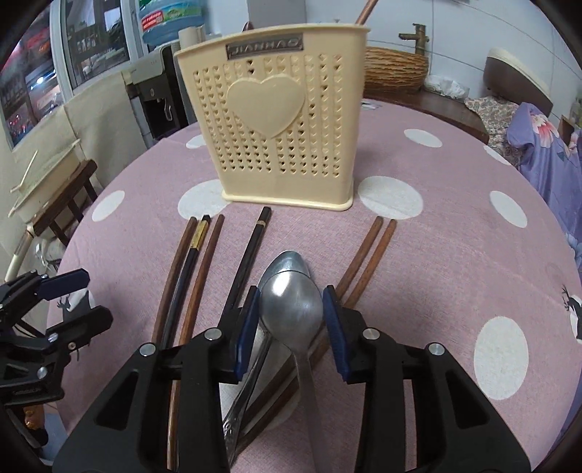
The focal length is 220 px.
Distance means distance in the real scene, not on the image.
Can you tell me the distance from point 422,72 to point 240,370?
31.24 inches

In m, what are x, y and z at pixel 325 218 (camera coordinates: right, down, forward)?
(0.030, -0.015, 0.196)

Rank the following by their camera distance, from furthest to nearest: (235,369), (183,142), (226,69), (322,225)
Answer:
(183,142), (322,225), (226,69), (235,369)

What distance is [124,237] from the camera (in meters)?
0.20

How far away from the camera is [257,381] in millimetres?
110

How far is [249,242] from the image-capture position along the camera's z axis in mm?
178

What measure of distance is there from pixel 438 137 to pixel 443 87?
1.914ft

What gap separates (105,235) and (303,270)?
0.834ft

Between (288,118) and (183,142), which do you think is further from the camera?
(183,142)

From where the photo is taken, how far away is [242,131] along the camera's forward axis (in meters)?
0.16

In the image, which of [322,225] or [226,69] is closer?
[226,69]

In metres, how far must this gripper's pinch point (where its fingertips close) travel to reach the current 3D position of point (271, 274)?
0.02

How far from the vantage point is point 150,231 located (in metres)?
0.21

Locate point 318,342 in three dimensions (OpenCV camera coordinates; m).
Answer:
(0.016, 0.065, 0.125)

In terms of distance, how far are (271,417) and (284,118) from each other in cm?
19.3

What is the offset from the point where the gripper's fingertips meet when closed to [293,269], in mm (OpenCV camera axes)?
(0, -15, 11)

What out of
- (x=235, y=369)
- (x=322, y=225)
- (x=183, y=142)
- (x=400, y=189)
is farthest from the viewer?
(x=183, y=142)

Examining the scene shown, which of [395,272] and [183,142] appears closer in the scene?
[395,272]

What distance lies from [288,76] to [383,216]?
142 millimetres

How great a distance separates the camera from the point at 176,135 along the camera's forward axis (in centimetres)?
39.8

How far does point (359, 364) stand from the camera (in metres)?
0.07

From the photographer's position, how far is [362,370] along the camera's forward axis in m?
0.06

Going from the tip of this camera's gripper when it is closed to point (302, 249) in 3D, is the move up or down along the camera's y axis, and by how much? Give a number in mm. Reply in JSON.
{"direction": "up", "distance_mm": 25}

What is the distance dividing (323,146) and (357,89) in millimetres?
52

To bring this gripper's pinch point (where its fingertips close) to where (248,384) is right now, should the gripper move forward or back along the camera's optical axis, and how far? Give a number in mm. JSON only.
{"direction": "back", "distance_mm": 21}

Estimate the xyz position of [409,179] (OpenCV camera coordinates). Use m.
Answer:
(0.137, -0.065, 0.229)

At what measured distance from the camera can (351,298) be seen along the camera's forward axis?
5.47 inches
